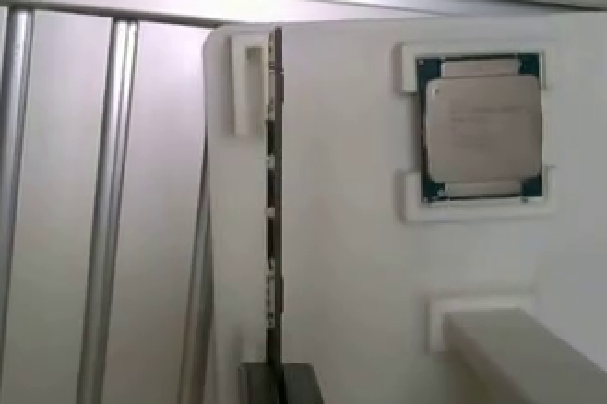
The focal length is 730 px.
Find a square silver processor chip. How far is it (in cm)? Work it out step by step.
Location: (480, 106)
Edge pixels: (482, 59), (482, 196)
Apparent size = 196 - 59 = 137 px
True size: about 5.0 cm
Depth = focal length * true size / apparent size = 730 * 5.0 / 137 = 26.6 cm
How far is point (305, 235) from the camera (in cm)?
27.5
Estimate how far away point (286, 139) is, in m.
0.274
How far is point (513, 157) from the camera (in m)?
0.262
